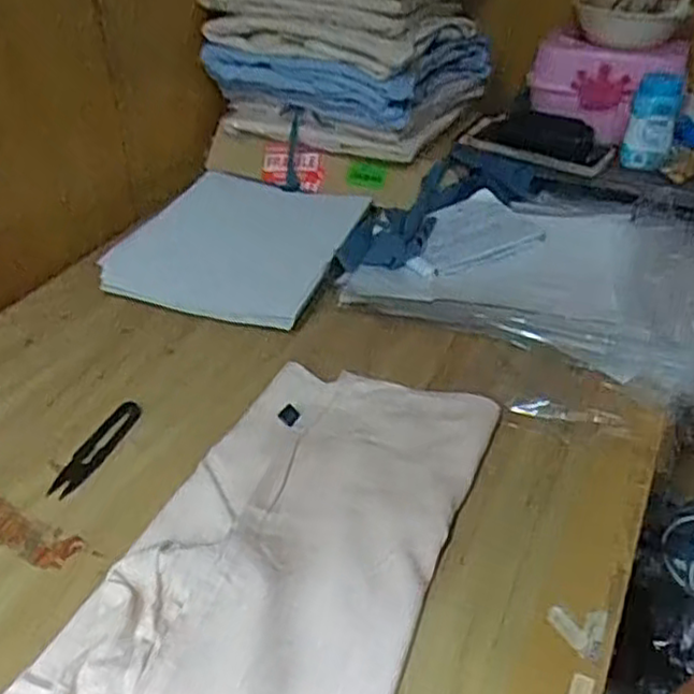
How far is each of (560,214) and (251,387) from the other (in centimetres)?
40.9

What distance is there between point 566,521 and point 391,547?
0.423 ft

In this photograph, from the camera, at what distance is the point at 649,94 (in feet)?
2.602

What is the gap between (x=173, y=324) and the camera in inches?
27.99

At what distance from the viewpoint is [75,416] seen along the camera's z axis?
2.058 feet

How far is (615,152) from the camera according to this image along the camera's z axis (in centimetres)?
85.4

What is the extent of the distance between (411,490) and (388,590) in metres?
0.083

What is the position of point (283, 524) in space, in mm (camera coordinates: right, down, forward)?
(-44, 122, 507)

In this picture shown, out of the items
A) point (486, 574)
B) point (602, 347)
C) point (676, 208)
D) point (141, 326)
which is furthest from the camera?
point (676, 208)

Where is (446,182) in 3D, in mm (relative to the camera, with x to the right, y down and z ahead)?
(118, -196, 881)

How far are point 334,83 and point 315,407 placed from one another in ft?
1.342

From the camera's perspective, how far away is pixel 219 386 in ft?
2.134

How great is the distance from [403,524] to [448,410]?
0.119m

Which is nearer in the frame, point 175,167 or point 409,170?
point 409,170

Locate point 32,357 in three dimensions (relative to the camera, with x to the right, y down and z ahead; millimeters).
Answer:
(-288, 9, 678)

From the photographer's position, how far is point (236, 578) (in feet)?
1.507

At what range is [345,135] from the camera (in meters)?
0.871

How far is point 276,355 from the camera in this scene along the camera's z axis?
0.676 metres

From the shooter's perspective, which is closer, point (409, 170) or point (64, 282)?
point (64, 282)

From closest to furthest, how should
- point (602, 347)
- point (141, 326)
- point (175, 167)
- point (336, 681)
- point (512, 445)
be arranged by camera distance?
point (336, 681) < point (512, 445) < point (602, 347) < point (141, 326) < point (175, 167)

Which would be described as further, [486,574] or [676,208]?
[676,208]

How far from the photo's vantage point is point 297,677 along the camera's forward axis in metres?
0.421

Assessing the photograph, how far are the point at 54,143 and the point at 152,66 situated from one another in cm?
17.2
